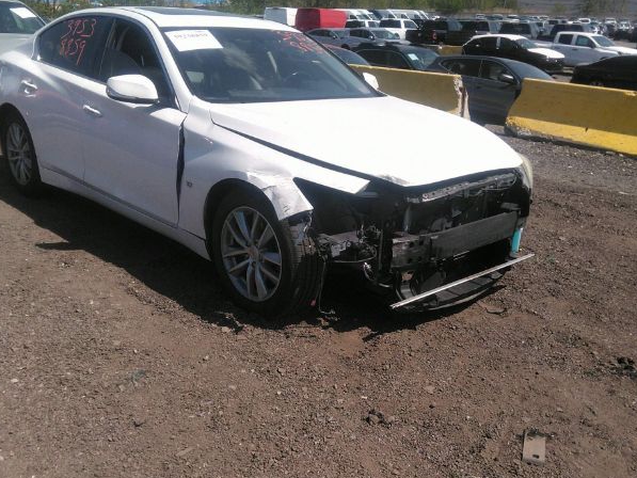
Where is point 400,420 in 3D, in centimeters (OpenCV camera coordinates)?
(40, 87, 341)

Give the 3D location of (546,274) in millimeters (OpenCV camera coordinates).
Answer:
(1695, 265, 5212)

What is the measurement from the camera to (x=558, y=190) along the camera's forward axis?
7641 millimetres

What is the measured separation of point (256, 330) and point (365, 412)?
39.0 inches

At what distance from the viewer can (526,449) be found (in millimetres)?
3188

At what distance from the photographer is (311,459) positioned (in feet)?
10.2

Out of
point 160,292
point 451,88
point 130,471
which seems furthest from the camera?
point 451,88

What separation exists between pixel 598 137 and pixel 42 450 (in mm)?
8487

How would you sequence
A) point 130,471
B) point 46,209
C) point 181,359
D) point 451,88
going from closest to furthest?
point 130,471 → point 181,359 → point 46,209 → point 451,88

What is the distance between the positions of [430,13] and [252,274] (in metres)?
79.3

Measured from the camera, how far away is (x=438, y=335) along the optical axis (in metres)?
4.25

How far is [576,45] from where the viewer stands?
29.1 m

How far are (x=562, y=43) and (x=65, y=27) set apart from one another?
2790cm

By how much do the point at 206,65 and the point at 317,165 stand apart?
4.63 ft

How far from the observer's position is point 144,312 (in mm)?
4473

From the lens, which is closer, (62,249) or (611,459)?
(611,459)

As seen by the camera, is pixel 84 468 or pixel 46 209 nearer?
pixel 84 468

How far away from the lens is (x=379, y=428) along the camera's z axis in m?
3.35

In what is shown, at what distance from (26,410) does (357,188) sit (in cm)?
195

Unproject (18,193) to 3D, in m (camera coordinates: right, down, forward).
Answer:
(-2.77, -0.42, 6.75)

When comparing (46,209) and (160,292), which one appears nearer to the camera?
(160,292)

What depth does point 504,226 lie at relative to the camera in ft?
14.4

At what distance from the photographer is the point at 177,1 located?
46109 mm
